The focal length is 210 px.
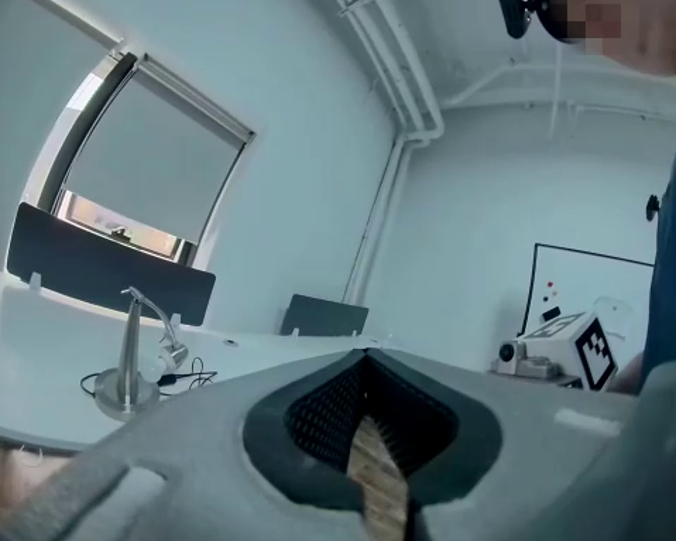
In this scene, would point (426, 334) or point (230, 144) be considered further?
point (426, 334)

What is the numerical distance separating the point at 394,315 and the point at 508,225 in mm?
1222

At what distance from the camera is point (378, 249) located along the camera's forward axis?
1.81 m

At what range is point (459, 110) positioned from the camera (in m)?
1.81

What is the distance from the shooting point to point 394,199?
6.114ft

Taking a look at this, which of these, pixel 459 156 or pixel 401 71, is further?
pixel 459 156

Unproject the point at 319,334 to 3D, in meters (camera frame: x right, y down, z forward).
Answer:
(-0.123, 0.414, 1.388)

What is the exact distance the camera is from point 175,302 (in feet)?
2.53

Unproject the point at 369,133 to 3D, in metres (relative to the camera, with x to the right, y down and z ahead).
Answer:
(0.234, -1.144, 1.551)

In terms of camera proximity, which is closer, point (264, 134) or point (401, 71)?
point (264, 134)

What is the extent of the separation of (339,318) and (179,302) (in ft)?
3.22

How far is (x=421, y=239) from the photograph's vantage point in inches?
69.47

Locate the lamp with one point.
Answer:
[130, 360]

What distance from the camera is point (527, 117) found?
4.431ft

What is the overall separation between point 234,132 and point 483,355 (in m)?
2.15

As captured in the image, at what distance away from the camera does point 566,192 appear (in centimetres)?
109.3

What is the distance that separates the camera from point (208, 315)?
3.087 feet

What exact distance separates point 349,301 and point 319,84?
1.58 meters
